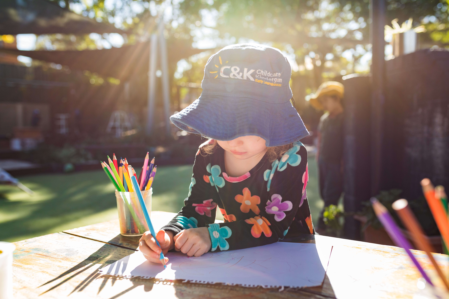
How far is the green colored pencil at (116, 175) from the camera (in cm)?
100.6
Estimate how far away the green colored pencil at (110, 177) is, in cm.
102.1
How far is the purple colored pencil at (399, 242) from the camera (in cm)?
36.5
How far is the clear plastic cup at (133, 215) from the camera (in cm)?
106.4
